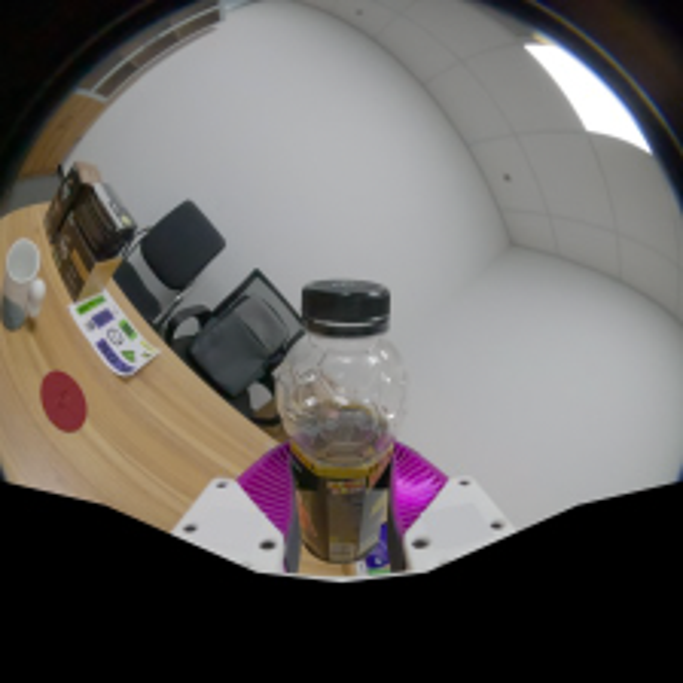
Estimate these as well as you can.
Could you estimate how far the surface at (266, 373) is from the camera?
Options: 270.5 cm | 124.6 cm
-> 124.6 cm
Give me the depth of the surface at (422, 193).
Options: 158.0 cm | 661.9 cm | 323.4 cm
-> 158.0 cm
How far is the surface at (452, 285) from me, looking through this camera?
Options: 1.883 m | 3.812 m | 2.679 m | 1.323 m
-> 1.883 m
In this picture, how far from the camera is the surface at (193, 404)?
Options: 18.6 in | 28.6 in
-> 18.6 in
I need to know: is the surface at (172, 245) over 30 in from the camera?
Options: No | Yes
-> Yes
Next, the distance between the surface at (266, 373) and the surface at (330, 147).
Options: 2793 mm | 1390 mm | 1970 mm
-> 1390 mm
